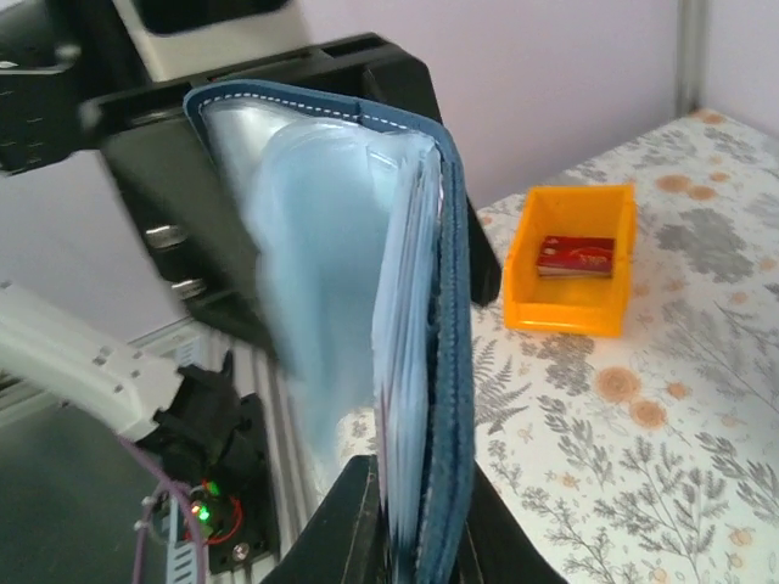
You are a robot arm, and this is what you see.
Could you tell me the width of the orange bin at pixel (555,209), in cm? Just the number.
12.4

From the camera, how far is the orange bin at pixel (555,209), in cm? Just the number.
63.3

